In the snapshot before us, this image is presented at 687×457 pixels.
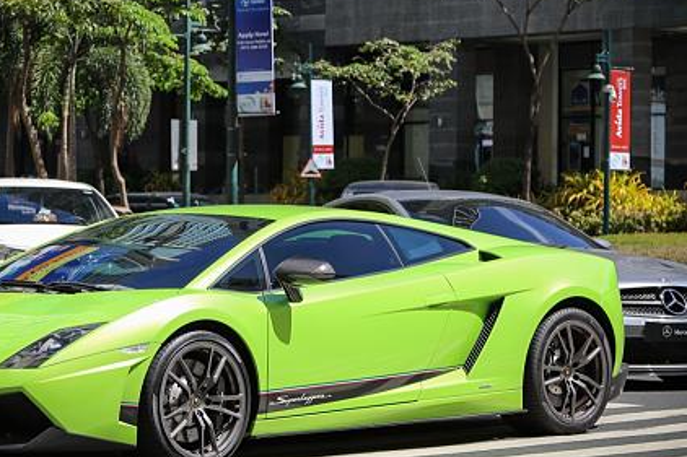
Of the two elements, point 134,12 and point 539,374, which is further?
point 134,12

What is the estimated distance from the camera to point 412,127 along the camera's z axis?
67.5 meters

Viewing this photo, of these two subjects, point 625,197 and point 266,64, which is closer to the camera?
point 266,64

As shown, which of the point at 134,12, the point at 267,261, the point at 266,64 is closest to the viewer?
the point at 267,261

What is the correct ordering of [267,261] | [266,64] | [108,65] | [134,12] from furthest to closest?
[108,65] > [134,12] > [266,64] > [267,261]

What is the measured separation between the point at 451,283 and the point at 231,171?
25896 mm

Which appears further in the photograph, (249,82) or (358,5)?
(358,5)

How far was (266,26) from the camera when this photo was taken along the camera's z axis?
33271 millimetres

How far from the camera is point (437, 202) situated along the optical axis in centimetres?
1667

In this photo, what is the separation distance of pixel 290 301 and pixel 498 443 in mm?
1676

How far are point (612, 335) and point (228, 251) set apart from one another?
2.78m

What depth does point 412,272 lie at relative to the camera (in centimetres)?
1134

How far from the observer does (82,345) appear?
971 centimetres

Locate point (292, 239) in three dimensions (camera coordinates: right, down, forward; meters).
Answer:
(-0.29, 0.06, 11.09)

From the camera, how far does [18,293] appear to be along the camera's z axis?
34.5 ft

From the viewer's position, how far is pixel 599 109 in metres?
60.8

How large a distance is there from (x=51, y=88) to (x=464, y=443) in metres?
44.8

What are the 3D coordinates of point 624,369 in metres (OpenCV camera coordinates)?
(1.77, 0.89, 12.32)

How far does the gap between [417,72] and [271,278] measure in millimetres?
48623

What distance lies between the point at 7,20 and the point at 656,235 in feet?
48.8

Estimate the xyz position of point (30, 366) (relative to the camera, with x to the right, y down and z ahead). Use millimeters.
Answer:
(-1548, 684, 9577)

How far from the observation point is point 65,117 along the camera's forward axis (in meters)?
46.2

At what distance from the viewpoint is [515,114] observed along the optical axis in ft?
206
